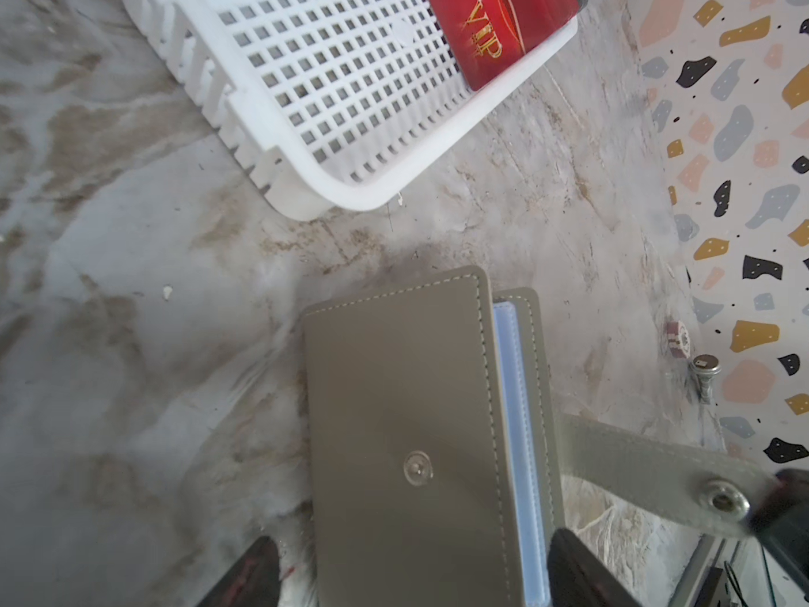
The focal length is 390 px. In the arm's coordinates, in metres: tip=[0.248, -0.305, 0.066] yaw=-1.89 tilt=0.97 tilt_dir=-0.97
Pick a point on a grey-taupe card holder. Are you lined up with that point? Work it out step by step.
Grey-taupe card holder: pixel (406, 452)
Spot straight below the gripper: (366, 538)
Gap right in the picture: about 0.003 m
Gap up in the picture: about 0.022 m
Picture right, in the arm's axes = (cos(yaw), sin(yaw)) = (cos(-1.89), sin(-1.89)) = (-0.314, -0.949)
Picture up, in the arm's axes = (-sin(yaw), cos(yaw)) = (0.949, -0.314)
Move = gap right * picture right + gap up * picture up = 0.003 * (-0.314, -0.949) + 0.022 * (0.949, -0.314) = (0.020, -0.010) m
Goal = tip + move = (0.248, -0.305) + (0.020, -0.010) = (0.268, -0.315) m
Distance to move = sqrt(0.020^2 + (-0.010)^2) = 0.022 m
Lined up (within 0.02 m)? 0.022 >= 0.02, so no
